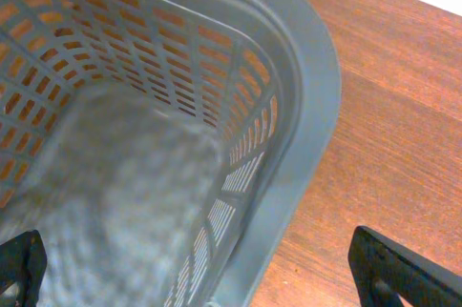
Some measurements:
Operator: How big is the gap between the gripper tips and the grey basket seen at 21,33? In centimeters, please. Number only.
Robot: 30.2
